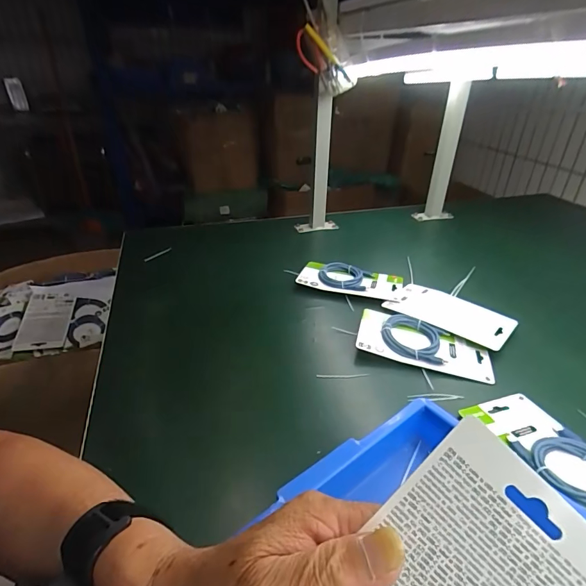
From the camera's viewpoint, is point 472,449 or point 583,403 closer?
point 472,449

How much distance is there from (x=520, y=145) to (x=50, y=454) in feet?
7.45

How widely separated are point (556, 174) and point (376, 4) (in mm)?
1656

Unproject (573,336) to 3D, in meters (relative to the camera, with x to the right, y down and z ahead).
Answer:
(0.417, 0.064, 0.572)

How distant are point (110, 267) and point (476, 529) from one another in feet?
3.86

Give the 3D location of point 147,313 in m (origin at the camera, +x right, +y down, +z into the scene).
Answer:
(-0.234, 0.034, 0.619)

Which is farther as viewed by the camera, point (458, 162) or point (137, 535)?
point (458, 162)

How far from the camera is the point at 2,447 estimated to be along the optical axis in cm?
31.4

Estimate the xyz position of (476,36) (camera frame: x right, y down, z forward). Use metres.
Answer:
(0.214, -0.300, 0.449)

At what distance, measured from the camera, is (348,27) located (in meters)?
0.67

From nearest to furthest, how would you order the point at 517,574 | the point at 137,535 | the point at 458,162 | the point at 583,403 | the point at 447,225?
the point at 517,574 → the point at 137,535 → the point at 583,403 → the point at 447,225 → the point at 458,162

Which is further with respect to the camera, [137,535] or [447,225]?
[447,225]

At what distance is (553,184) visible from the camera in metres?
1.84

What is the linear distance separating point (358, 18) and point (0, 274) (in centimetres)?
107.6

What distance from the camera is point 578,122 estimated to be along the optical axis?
160.4 centimetres

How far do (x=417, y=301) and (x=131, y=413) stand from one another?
462 millimetres

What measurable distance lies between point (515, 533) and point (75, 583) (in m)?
0.23

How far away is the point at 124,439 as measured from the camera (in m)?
0.50

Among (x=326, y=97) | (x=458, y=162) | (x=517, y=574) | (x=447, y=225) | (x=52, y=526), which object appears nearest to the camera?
(x=517, y=574)

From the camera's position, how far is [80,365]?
0.77 meters

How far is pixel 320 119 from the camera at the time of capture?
78.2cm

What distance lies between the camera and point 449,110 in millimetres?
851

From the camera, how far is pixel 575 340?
0.56 m
